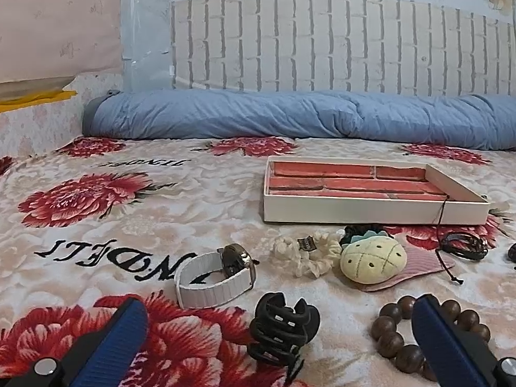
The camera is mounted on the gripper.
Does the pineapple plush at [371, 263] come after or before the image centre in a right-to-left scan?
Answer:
Before.
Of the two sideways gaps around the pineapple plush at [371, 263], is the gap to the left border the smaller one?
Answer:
No.
